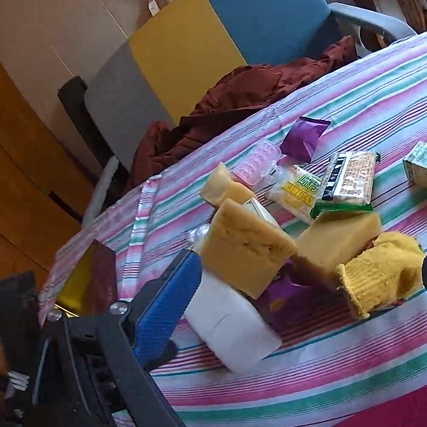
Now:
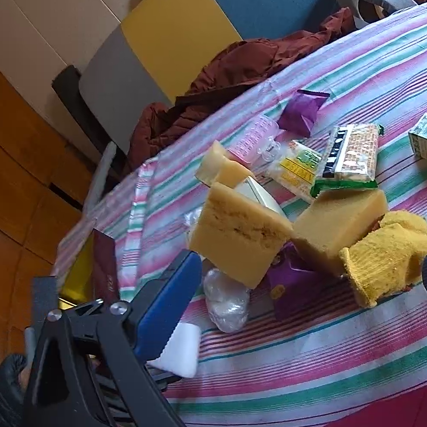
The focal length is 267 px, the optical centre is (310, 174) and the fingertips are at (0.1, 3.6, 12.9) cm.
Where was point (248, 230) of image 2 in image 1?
[257, 245]
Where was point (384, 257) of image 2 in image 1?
[376, 272]
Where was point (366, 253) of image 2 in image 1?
[360, 268]
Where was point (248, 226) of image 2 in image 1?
[257, 241]
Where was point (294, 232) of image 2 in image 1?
[298, 249]
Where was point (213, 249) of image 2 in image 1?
[222, 261]
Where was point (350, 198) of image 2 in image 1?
[346, 220]
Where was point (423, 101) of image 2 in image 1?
[418, 130]
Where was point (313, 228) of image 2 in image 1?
[312, 246]
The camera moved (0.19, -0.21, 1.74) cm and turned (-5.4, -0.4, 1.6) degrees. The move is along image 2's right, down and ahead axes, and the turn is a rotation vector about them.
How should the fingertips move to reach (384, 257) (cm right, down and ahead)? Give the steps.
Match in image 1: (376, 272)
Lens distortion: too large to triangulate
Estimated depth ≈ 13.9 cm
Right of the camera ≈ 4.1 cm
Down from the camera ≈ 4.6 cm
Offset = (right, down, depth) − fingertips = (4.1, 4.6, 13.9) − (0.1, 3.6, 12.9) = (4.0, 1.0, 1.0) cm
Is that point where the fingertips would close? maybe
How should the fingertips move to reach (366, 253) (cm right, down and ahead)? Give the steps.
Match in image 1: (360, 268)
Lens distortion: too large to triangulate
Estimated depth ≈ 14.4 cm
Right of the camera ≈ 3.1 cm
Down from the camera ≈ 4.5 cm
Offset = (right, down, depth) − fingertips = (3.1, 4.5, 14.4) − (0.1, 3.6, 12.9) = (3.0, 0.9, 1.5) cm
Is that point where the fingertips would close? maybe
